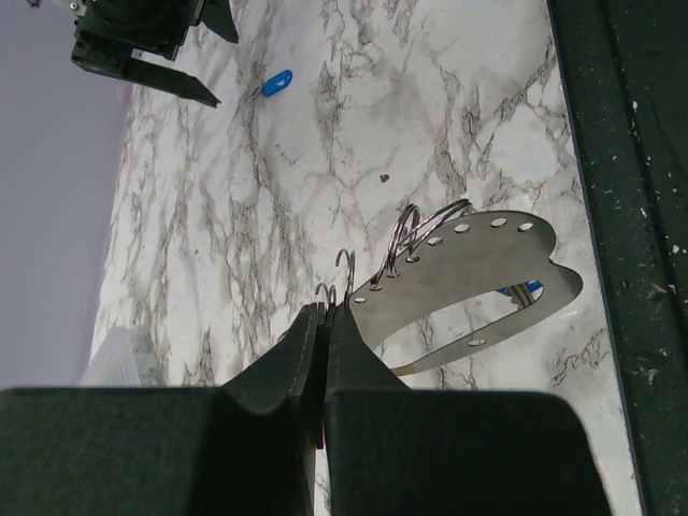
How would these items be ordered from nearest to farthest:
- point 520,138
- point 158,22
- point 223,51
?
point 520,138
point 158,22
point 223,51

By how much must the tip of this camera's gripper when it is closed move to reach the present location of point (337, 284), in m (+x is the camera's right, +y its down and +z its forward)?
(-0.002, -0.001, 0.206)

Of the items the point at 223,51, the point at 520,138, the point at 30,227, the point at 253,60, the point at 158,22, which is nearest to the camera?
the point at 520,138

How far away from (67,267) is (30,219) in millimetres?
87

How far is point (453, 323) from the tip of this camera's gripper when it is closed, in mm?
155

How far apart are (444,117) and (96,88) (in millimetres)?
715

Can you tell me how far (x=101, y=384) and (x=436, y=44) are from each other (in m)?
0.530

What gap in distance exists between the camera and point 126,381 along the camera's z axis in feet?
1.583

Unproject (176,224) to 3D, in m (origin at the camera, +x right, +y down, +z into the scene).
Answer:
(-0.228, -0.052, 0.560)

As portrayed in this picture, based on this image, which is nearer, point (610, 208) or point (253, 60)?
point (610, 208)

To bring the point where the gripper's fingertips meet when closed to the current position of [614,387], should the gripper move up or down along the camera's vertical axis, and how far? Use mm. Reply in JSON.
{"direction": "down", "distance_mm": 46}

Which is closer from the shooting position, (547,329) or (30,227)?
(547,329)

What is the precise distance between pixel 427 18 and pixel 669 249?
26.3 cm

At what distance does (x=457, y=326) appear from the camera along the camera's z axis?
27.9 cm

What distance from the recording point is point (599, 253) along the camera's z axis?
0.238 meters

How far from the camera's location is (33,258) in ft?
2.074

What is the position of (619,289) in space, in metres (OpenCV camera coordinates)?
(0.151, 0.015, 0.231)

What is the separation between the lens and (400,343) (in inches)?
11.95

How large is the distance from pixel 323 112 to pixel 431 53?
120 mm

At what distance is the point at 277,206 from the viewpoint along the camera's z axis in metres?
0.428

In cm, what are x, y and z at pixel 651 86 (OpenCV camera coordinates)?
(17.4, -10.1, 23.8)

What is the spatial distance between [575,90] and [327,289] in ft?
0.751

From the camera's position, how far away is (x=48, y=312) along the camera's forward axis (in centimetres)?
63.5

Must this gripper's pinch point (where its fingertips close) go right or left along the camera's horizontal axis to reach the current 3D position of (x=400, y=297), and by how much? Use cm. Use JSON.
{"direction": "right", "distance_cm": 2.7}

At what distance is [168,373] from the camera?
0.494 metres

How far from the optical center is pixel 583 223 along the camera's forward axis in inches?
9.60

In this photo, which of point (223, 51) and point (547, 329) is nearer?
point (547, 329)
